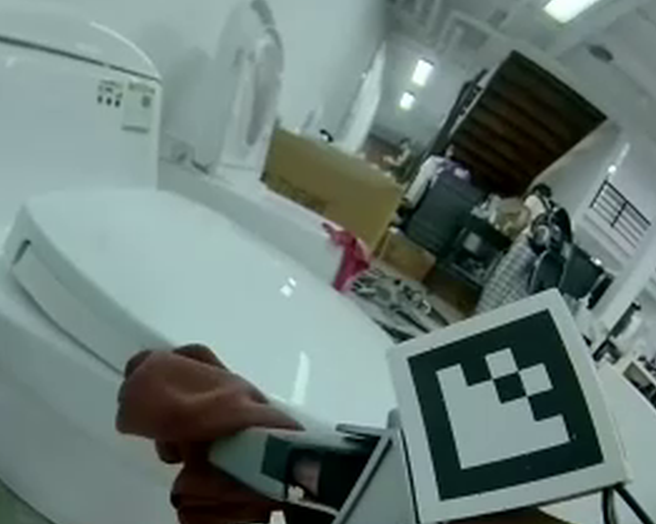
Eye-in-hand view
(1) what depth is the point at (x=356, y=387) at
Solution: 12.5 inches
(2) In this picture, how far from the camera is the point at (x=331, y=422)?
Solution: 9.8 inches
(3) How far do you reckon the point at (x=449, y=246) is from the point at (x=121, y=76)?
Solution: 158.9 inches
(4) Estimate the true distance between the point at (x=224, y=184) and the point at (x=376, y=515).
Solution: 42.1 inches
(5) farther from camera: the point at (x=376, y=515) or the point at (x=121, y=76)?
Solution: the point at (x=121, y=76)
